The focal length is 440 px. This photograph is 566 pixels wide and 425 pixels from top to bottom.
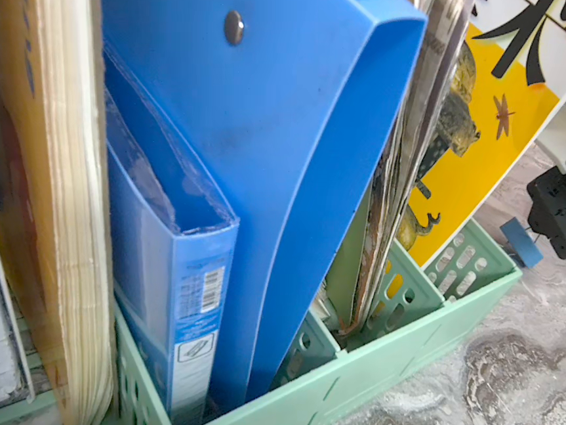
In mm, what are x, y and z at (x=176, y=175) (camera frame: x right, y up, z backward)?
(-31, 9, -140)

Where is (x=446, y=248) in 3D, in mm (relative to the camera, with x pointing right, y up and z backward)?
(128, -27, -328)

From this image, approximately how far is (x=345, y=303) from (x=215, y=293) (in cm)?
15.5

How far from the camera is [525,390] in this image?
1.048 feet

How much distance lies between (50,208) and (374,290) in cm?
18.2

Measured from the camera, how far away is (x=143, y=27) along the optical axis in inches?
6.20

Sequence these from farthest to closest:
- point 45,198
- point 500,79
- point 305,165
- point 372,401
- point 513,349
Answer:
point 513,349
point 372,401
point 500,79
point 45,198
point 305,165

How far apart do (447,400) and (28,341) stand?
0.27 m

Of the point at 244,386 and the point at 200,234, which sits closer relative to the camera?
the point at 200,234

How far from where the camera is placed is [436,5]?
0.480 feet

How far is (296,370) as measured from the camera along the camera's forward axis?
23.4 centimetres

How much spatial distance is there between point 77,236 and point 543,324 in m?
0.39

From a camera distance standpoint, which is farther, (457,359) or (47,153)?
(457,359)

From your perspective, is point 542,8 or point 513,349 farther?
point 513,349

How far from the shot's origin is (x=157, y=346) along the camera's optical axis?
171 millimetres

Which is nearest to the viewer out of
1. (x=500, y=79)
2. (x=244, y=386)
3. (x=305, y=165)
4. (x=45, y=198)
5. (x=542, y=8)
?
(x=305, y=165)

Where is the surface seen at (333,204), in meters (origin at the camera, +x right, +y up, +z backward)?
(0.018, 0.002, -0.150)

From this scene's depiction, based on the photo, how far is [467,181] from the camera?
0.28 metres

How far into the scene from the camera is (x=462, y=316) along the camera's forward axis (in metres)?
0.26

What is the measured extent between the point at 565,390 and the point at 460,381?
0.11 m

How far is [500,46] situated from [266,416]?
232mm

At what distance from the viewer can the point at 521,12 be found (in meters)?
0.24

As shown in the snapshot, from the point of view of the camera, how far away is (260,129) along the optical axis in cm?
12.3
